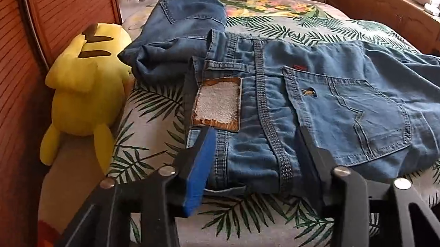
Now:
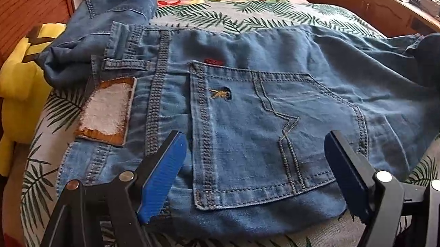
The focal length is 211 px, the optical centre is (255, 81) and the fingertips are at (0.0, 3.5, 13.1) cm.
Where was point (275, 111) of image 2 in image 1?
[347, 106]
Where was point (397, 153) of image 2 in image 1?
[430, 139]
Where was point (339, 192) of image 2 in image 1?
[394, 161]
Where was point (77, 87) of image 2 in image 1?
[170, 83]
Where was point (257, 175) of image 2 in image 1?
[342, 148]
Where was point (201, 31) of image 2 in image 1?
[286, 42]
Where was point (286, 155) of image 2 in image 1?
[360, 135]
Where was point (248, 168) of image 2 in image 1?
[336, 143]
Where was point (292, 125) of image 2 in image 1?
[360, 116]
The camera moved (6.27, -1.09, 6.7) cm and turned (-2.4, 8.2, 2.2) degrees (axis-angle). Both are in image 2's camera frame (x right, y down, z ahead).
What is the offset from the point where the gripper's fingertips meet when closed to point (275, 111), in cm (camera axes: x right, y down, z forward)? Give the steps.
Same point in image 1: (347, 106)
Lens distortion: too large to triangulate
Depth ≈ 19.3 cm
Right of the camera = (x − centre x) × depth ÷ focal length = (275 − 255) × 19.3 ÷ 211 = 1.8 cm
Down from the camera = (y − centre y) × depth ÷ focal length = (111 − 81) × 19.3 ÷ 211 = 2.7 cm
Offset = (right, down, depth) − fingertips = (1.8, 2.7, 19.3) − (0.0, 3.5, 13.1) = (1.8, -0.8, 6.2) cm
Would closing now pinch that exact spot? no
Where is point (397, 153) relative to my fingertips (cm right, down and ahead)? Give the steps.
Same point in image 1: (430, 139)
Lens distortion: too large to triangulate
Depth ≈ 15.8 cm
Right of the camera ≈ 13.5 cm
Down from the camera ≈ 6.8 cm
Offset = (right, down, depth) − fingertips = (13.5, 6.8, 15.8) − (0.0, 3.5, 13.1) = (13.5, 3.3, 2.7) cm
Would closing now pinch that exact spot? no
